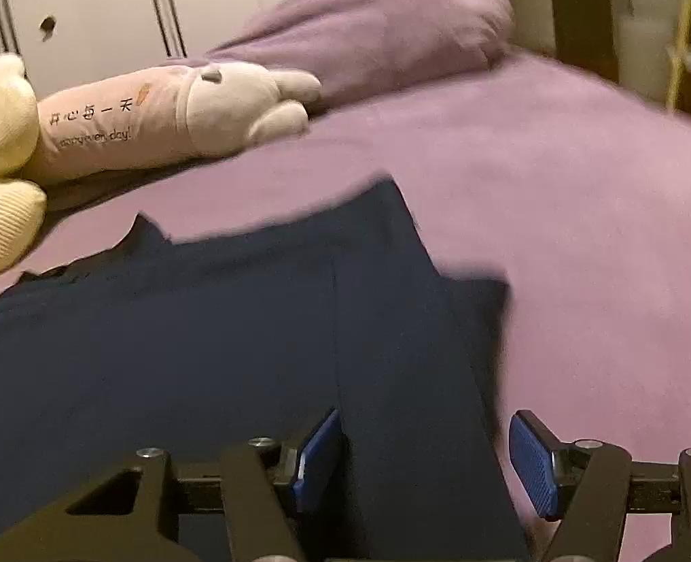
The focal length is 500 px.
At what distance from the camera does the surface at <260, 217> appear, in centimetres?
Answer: ~48.0 cm
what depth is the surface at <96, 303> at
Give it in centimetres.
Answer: ~31.7 cm
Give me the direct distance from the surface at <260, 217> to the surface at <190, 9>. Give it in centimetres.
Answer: ~186.7 cm
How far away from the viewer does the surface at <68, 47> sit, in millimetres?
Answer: ~1896 mm
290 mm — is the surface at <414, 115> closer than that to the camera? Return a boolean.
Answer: false
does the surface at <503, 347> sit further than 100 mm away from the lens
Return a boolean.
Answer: true
